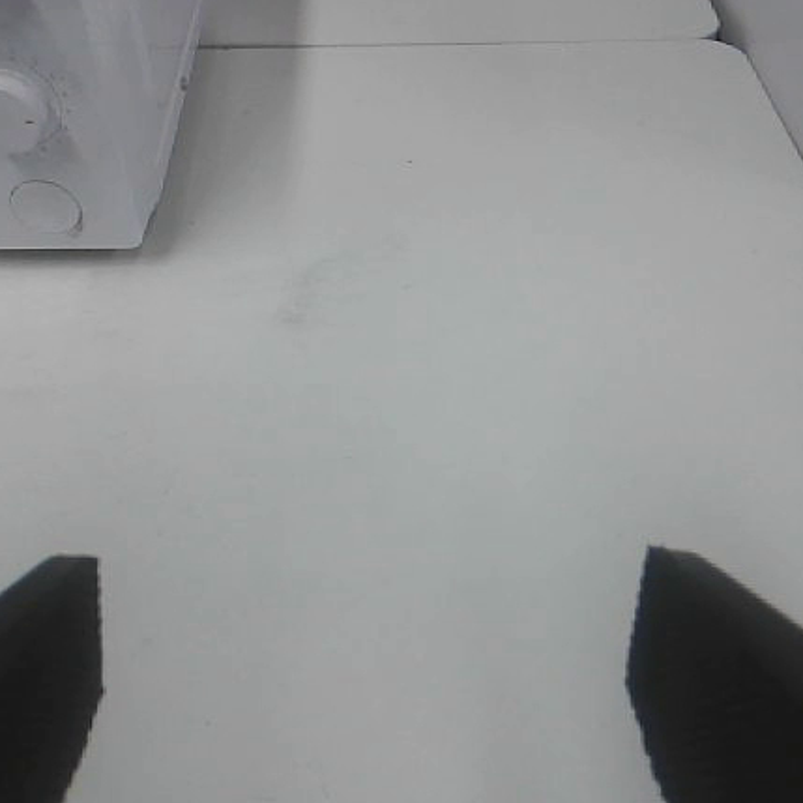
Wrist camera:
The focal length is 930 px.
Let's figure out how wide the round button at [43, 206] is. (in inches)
1.4 inches

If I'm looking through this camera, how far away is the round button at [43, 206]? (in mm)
500 millimeters

